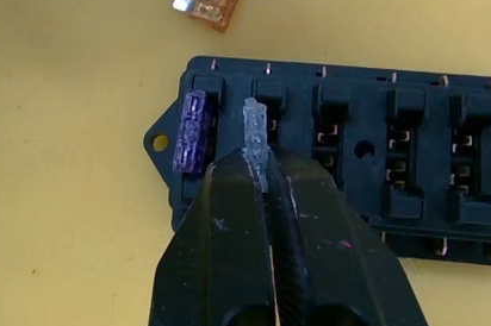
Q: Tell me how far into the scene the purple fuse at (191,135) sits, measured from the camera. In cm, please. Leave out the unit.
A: 12.1
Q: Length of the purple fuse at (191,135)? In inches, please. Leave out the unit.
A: 0.9
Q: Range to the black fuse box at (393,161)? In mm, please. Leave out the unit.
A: 122
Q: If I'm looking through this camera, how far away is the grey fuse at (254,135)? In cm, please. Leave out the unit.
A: 10.3
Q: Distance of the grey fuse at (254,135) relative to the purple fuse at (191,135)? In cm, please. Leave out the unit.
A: 2.3
